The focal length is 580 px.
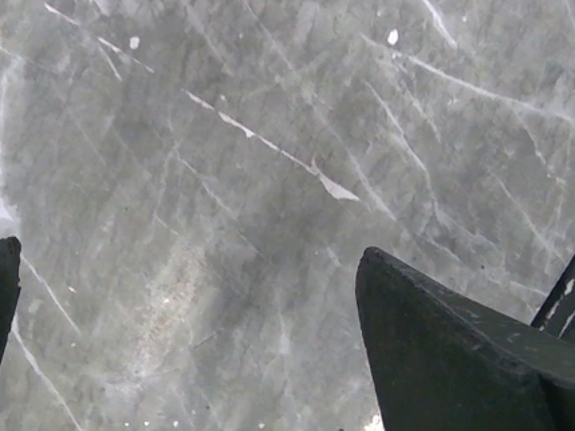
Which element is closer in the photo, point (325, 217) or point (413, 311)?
point (413, 311)

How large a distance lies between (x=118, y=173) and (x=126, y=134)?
22mm

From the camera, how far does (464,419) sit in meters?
0.092

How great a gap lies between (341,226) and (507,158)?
0.091m

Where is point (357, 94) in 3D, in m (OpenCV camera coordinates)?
(0.036, -0.065, 0.314)

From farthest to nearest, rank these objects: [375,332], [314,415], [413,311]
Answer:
[314,415], [375,332], [413,311]

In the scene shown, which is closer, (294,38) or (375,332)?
(375,332)

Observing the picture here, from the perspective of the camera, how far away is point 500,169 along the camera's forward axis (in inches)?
12.21

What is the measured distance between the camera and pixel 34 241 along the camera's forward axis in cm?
30.8

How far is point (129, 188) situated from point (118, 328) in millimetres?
76

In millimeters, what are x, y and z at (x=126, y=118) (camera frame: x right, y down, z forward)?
(-90, -54, 314)

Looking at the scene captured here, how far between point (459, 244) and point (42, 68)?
0.248 meters

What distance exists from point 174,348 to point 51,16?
0.666ft

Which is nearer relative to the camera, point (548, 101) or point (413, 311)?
point (413, 311)

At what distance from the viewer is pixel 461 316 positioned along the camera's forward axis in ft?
0.334

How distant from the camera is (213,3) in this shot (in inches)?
12.54

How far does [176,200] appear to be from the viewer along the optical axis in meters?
0.310

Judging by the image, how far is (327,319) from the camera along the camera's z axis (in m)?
0.304

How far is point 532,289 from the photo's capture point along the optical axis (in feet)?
1.002

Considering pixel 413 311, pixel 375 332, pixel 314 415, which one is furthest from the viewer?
pixel 314 415

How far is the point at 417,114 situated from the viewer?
1.026 feet

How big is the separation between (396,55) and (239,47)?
0.084 metres

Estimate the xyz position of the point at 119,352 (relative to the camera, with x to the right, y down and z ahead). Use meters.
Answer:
(-0.090, 0.073, 0.303)
